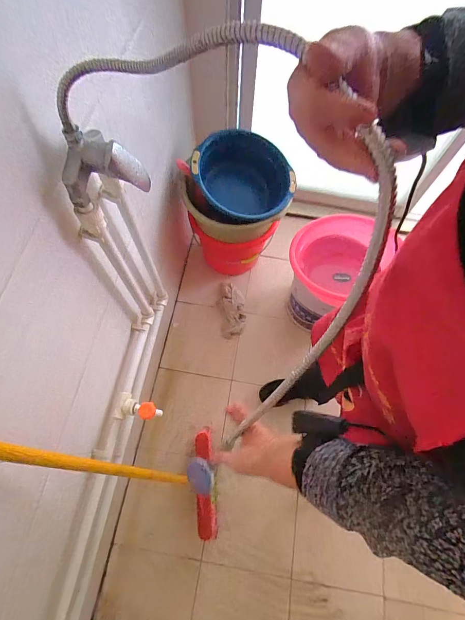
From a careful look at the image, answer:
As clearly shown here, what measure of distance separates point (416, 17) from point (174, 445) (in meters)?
1.255

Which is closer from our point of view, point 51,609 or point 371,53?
point 371,53

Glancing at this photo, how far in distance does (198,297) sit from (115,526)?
2.949 ft

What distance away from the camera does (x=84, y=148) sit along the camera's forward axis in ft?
1.476

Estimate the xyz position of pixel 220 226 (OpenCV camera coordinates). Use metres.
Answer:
(-0.039, -0.282, 1.057)

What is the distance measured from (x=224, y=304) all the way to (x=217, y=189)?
1.620 ft

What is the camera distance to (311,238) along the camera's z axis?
1.139 meters

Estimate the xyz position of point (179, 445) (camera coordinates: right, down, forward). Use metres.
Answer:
(-0.200, 0.515, 1.187)

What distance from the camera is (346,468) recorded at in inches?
13.55

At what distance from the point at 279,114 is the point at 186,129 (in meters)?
0.438

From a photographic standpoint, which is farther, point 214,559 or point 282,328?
point 282,328

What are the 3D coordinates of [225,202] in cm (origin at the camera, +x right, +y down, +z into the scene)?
(-2.5, -38.8, 112.9)

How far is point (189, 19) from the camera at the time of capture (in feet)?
2.320

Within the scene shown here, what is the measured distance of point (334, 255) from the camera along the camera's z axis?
1.187 meters

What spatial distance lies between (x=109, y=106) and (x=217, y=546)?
1634mm

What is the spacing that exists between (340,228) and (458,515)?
1037mm

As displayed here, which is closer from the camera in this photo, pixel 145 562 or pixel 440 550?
pixel 440 550

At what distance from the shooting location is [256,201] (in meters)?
1.167

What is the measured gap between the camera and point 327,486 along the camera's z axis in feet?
1.134

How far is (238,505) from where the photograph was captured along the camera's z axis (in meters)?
1.139

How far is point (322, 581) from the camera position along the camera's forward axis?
105.1 centimetres
